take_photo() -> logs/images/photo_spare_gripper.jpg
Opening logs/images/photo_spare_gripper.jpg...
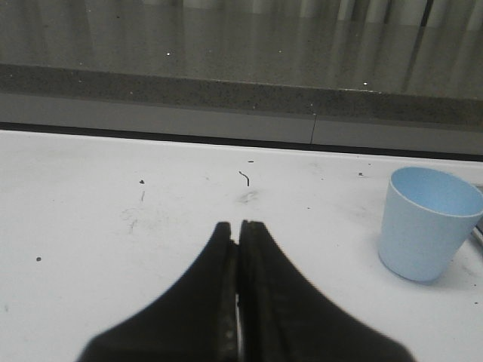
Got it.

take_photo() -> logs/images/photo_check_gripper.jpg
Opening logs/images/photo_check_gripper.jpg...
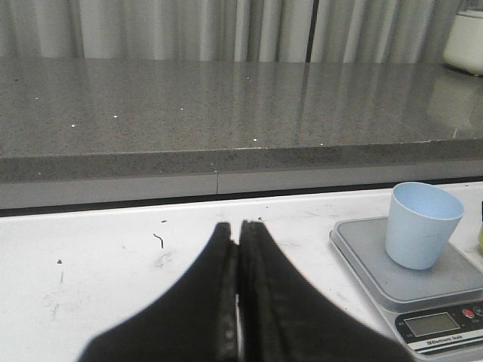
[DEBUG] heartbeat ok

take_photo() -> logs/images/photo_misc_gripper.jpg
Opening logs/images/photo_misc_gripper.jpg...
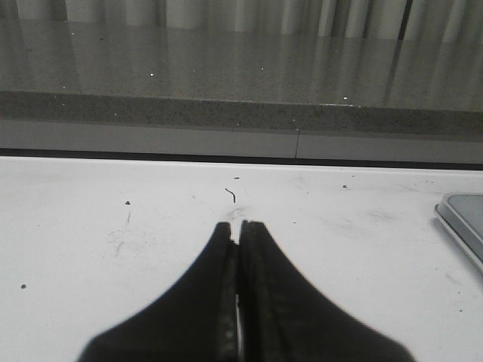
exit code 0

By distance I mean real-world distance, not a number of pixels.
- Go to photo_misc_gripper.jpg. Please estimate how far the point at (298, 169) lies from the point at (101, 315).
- 333 mm
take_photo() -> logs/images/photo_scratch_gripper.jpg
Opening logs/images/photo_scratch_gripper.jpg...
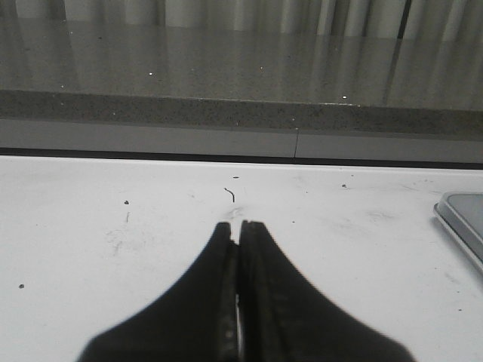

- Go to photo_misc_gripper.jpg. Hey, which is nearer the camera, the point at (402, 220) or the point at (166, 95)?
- the point at (402, 220)
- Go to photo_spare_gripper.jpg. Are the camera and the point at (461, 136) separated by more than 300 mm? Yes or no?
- yes
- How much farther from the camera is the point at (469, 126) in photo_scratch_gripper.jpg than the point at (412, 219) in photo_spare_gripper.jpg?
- 219 mm
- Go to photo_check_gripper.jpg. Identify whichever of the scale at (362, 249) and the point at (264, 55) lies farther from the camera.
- the point at (264, 55)
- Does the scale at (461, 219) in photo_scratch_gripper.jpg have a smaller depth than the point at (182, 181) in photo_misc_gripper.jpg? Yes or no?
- yes
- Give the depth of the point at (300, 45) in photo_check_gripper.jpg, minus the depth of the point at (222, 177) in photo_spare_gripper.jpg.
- 715 mm
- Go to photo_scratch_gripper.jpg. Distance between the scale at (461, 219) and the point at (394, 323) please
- 144 mm
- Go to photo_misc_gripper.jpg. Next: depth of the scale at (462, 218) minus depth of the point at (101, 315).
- 83 mm
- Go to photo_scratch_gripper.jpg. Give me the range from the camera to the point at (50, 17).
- 1078 mm
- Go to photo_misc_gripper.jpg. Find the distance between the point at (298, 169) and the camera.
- 544 mm
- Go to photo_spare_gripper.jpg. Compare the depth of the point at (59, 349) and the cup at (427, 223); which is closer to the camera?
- the point at (59, 349)
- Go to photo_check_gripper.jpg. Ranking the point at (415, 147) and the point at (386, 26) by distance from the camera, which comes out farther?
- the point at (386, 26)
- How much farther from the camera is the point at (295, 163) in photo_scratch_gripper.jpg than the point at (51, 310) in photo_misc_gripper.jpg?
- 257 mm
